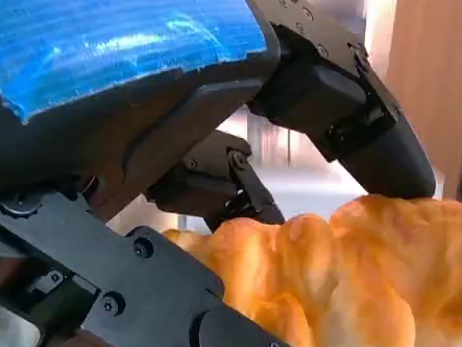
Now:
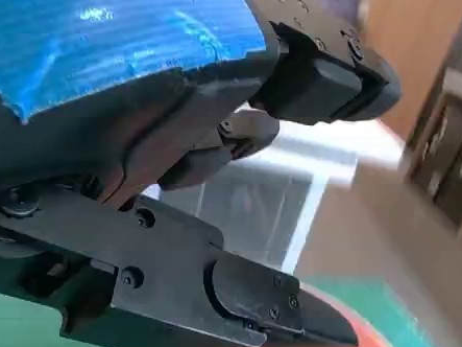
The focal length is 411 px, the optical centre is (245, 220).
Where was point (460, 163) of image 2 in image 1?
out of view
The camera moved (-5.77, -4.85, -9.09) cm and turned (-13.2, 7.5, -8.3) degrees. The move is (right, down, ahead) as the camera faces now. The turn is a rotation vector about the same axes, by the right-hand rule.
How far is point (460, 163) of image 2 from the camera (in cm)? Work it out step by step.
Same point in image 1: out of view, so can't triangulate
Depth ≈ 264.2 cm
